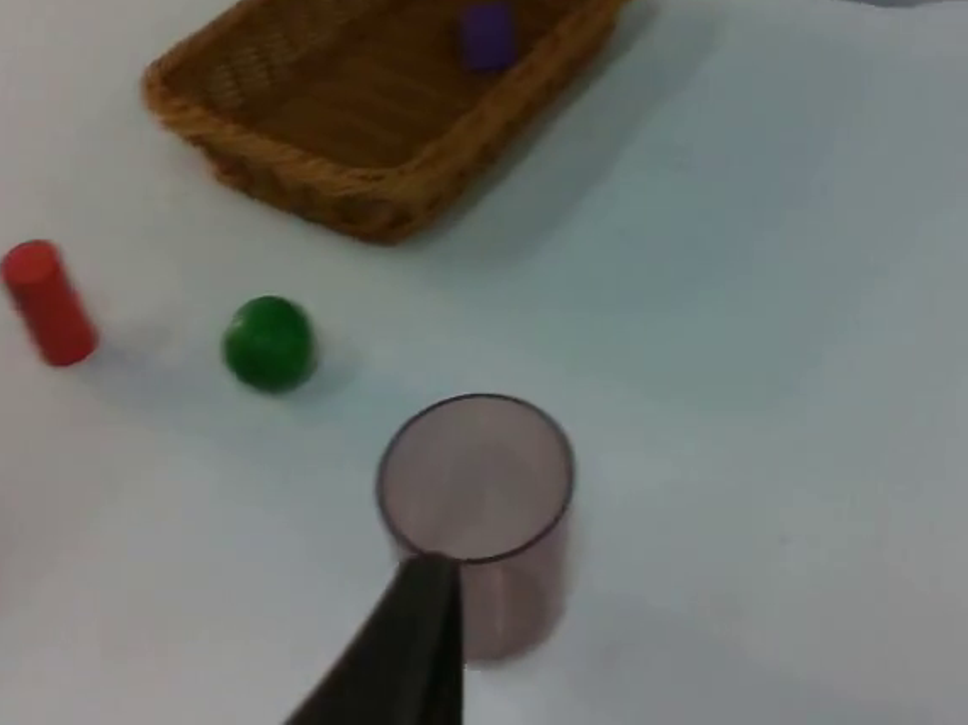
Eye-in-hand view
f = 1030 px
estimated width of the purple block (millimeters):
34
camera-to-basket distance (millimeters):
664
